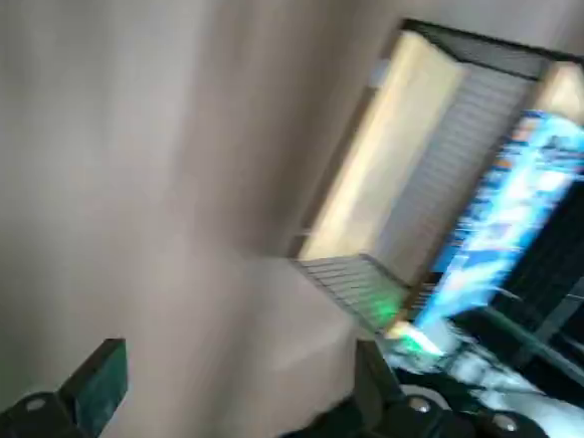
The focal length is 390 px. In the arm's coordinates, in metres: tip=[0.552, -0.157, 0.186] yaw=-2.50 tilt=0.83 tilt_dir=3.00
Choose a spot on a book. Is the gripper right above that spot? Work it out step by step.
Book: pixel (499, 215)
Spot straight below the gripper: (90, 158)
Gap right in the image: about 0.311 m
Gap up in the image: about -0.098 m
Image right, in the arm's axes = (cos(yaw), sin(yaw)) = (cos(-2.50), sin(-2.50)) = (-0.801, -0.598)
Image up, in the arm's axes = (-sin(yaw), cos(yaw)) = (0.598, -0.801)
Move = gap right * image right + gap up * image up = 0.311 * (-0.801, -0.598) + (-0.098) * (0.598, -0.801) = (-0.308, -0.107) m
New position = tip + move = (0.552, -0.157) + (-0.308, -0.107) = (0.244, -0.264) m
Distance to move = sqrt((-0.308)^2 + (-0.107)^2) = 0.326 m
Lined up (within 0.02 m)? 0.326 >= 0.02, so no
